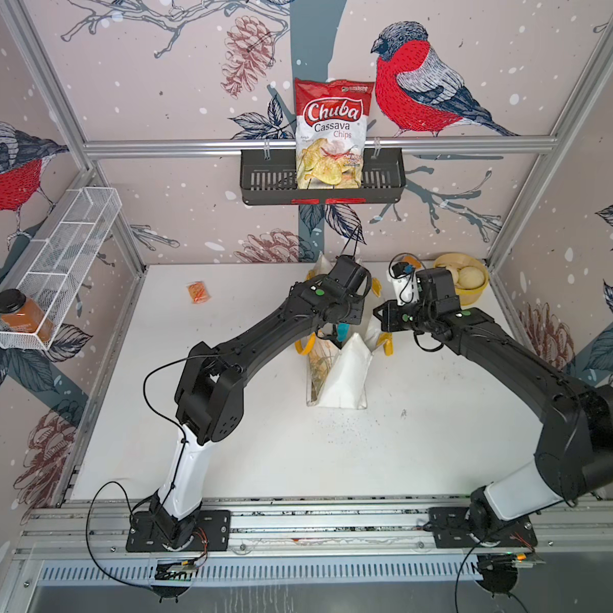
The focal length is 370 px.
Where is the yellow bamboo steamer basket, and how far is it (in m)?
(471, 276), 1.114 m
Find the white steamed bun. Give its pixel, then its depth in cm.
(468, 277), 111.3 cm
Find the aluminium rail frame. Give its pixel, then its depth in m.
(583, 529), 0.750 m
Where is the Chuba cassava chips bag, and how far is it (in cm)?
(330, 114), 86.5 cm
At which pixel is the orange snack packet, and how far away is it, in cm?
(199, 293), 113.2 cm
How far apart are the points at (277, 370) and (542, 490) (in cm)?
61.3
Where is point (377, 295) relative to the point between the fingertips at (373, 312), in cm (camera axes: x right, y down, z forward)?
1.1, -4.0, 0.7
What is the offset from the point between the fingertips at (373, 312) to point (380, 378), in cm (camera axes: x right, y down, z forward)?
3.6, 17.7, 8.5
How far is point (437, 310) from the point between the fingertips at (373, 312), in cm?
21.9
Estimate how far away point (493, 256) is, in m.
1.23
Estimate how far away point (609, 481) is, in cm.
45.0
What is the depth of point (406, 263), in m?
0.80
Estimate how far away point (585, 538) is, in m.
0.74
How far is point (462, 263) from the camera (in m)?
1.18
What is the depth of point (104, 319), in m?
1.14
